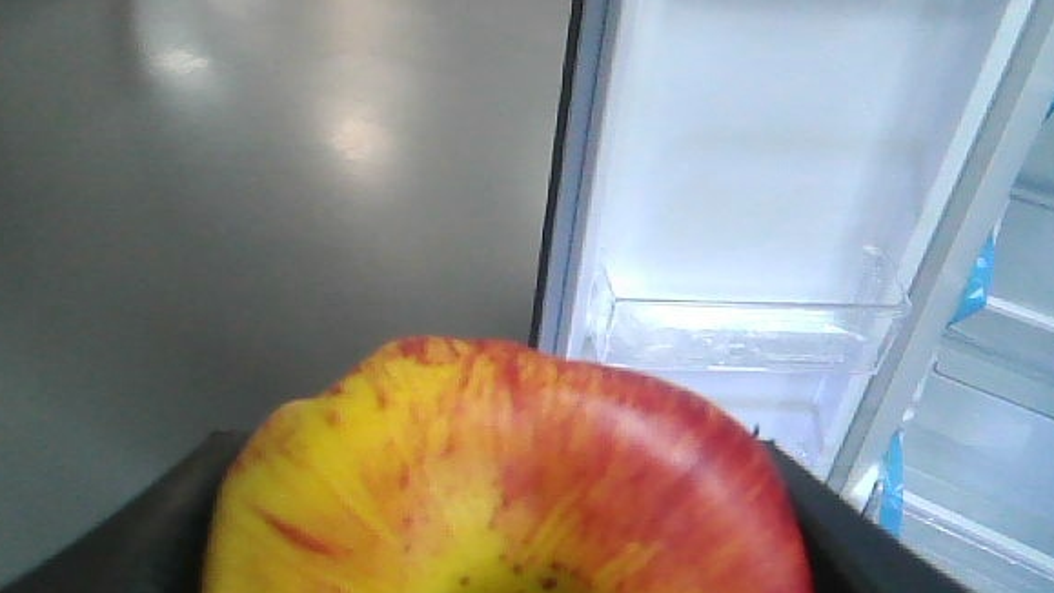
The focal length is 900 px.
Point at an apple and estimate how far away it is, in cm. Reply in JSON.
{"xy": [492, 541], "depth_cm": 8.6}
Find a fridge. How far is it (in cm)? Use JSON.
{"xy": [812, 224], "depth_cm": 82.2}
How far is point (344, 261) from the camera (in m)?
2.080
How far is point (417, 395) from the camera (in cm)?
9.0
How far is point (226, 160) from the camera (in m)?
2.409
